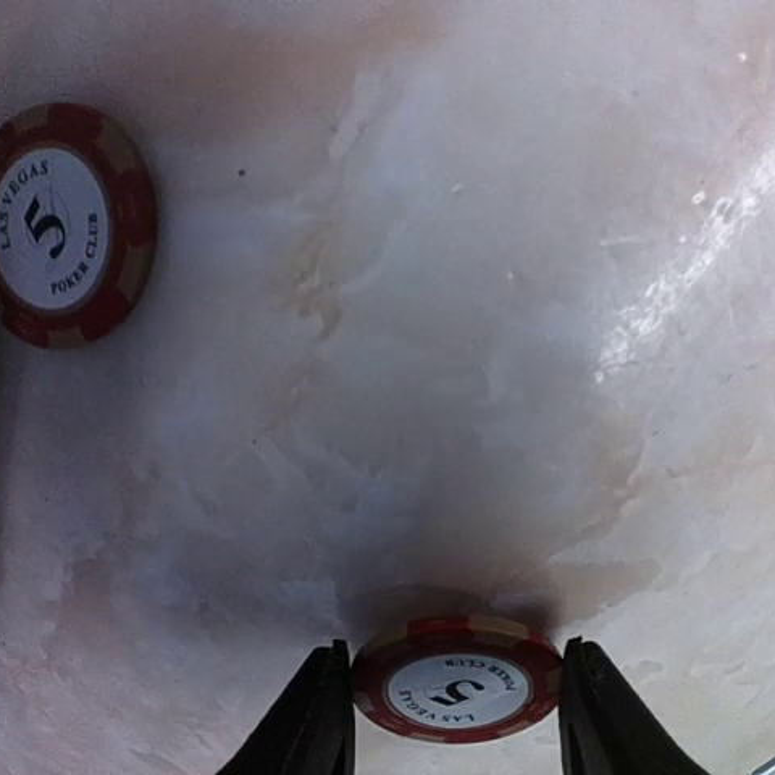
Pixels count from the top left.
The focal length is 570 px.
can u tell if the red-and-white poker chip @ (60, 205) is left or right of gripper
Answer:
Left.
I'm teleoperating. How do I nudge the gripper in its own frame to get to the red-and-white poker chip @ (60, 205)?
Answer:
Left 60 mm / up 81 mm / forward 13 mm.
